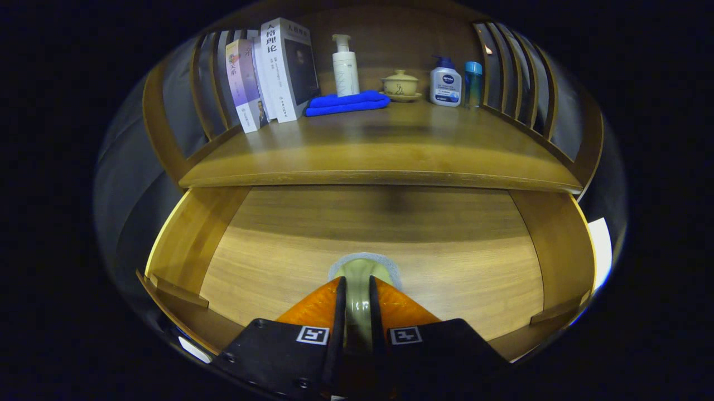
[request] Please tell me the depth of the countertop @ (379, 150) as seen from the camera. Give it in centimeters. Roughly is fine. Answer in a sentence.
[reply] In camera coordinates, the countertop @ (379, 150) has a depth of 14 cm.
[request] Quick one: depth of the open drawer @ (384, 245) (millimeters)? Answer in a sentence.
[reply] The z-distance from the camera to the open drawer @ (384, 245) is 208 mm.
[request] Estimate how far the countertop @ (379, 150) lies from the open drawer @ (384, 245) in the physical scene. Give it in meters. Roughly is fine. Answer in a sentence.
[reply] Measured point to point, the open drawer @ (384, 245) and the countertop @ (379, 150) are 0.12 m apart.
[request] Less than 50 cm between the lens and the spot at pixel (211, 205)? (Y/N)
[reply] Y
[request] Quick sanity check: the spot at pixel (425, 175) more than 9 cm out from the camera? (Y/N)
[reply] Y
